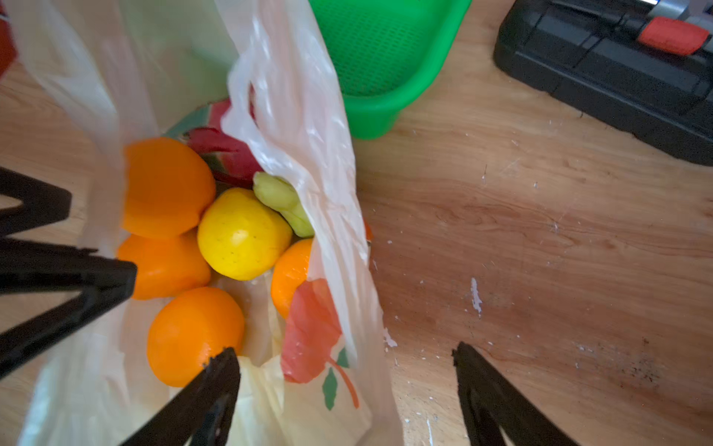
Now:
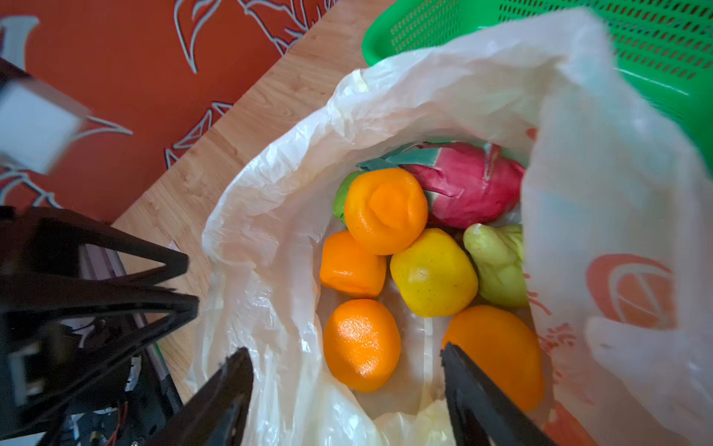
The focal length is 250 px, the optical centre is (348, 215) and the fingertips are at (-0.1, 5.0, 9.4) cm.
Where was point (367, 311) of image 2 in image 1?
[189, 301]
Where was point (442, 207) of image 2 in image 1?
[233, 164]
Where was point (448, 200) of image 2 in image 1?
[233, 155]
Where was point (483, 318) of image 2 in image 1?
[294, 256]
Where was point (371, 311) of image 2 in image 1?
[192, 299]
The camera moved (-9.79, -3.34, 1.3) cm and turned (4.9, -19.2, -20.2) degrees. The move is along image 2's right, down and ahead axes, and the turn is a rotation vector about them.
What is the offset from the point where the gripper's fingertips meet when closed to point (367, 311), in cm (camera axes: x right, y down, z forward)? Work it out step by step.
In image 1: (189, 301)
Lens distortion: small
Corrected for the turn = (189, 301) rotated by (-4.9, 19.2, 20.2) degrees = (266, 271)
Parallax in x = 266 − 367 = -101 px
Pixels from centre = 266 − 348 = -82 px
Depth = (focal length × move right − pixels from centre × move ahead) / parallax = (250 × (-9.79) − (-82) × 1.3) / (-101) = (-2447.5 − (-106.6)) / (-101) = -2340.9 / (-101) = 23.2 cm
Right of the camera ≈ 1.8 cm
Down from the camera ≈ 8.3 cm
From the fingertips = (right, down, depth) − fingertips = (1.8, 8.3, 23.2) − (-0.1, 5.0, 9.4) = (1.9, 3.3, 13.8) cm
Between the fingers? no
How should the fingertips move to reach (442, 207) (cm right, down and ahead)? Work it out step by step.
In image 1: (233, 164)
Lens distortion: small
Corrected for the turn = (233, 164) rotated by (-4.9, 19.2, 20.2) degrees = (342, 170)
Parallax in x = 342 − 442 = -100 px
Pixels from centre = 342 − 348 = -6 px
Depth = (focal length × move right − pixels from centre × move ahead) / parallax = (250 × (-9.79) − (-6) × 1.3) / (-100) = (-2447.5 − (-7.8)) / (-100) = -2439.7 / (-100) = 24.4 cm
Right of the camera = (x − centre x) × depth / focal length = (442 − 348) × 24.4 / 250 = 9.2 cm
Down from the camera = (y − centre y) × depth / focal length = (207 − 215) × 24.4 / 250 = -0.8 cm
From the fingertips = (right, down, depth) − fingertips = (9.2, -0.8, 24.4) − (-0.1, 5.0, 9.4) = (9.3, -5.8, 15.0) cm
Between the fingers? no
